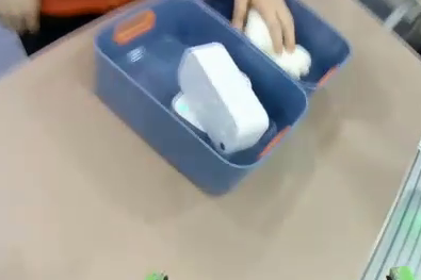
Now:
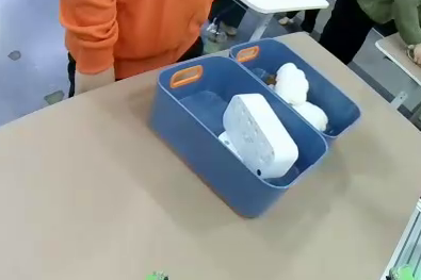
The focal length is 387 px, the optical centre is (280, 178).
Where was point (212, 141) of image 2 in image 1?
[164, 116]
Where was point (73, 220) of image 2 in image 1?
[15, 229]
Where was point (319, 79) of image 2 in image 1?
[299, 10]
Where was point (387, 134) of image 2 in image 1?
[383, 67]
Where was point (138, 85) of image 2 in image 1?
[83, 43]
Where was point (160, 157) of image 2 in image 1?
[109, 131]
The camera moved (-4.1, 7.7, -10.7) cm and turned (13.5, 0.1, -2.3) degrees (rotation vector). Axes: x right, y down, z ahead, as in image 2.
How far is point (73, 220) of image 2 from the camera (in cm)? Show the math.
Same point in image 1: (15, 229)
Lens distortion: too large to triangulate
Estimated depth ≈ 46.1 cm
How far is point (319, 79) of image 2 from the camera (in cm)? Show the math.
Same point in image 1: (299, 10)
Lens distortion: too large to triangulate
Estimated depth ≈ 86.0 cm
